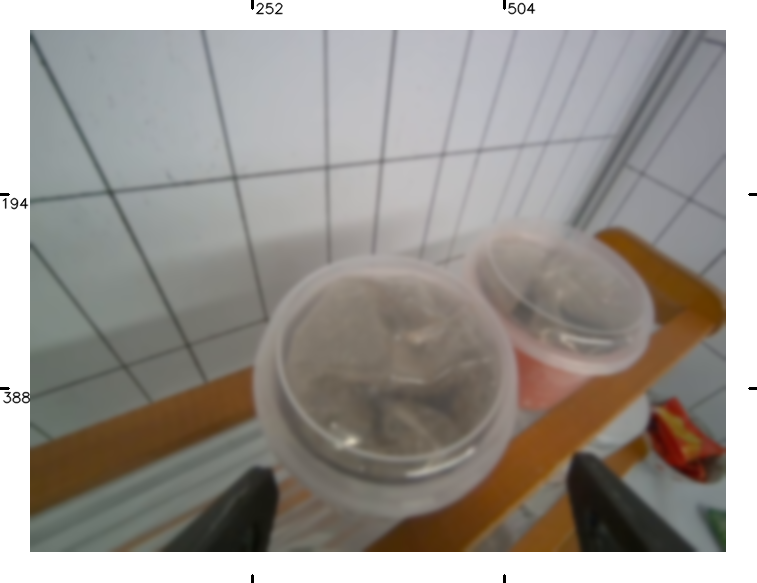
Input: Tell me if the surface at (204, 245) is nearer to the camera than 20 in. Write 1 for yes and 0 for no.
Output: 1
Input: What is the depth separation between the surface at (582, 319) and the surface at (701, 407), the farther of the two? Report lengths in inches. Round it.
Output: 14 in.
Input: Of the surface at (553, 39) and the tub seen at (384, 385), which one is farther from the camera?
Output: The surface at (553, 39).
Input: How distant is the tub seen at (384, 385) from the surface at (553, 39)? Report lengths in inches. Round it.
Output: 16 in.
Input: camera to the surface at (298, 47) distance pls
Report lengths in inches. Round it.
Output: 9 in.
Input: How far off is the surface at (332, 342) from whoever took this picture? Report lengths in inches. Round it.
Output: 4 in.
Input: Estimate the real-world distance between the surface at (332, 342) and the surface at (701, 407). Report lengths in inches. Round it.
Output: 27 in.
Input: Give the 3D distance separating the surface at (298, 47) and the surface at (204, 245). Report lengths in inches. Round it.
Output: 6 in.
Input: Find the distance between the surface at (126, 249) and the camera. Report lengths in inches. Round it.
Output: 10 in.
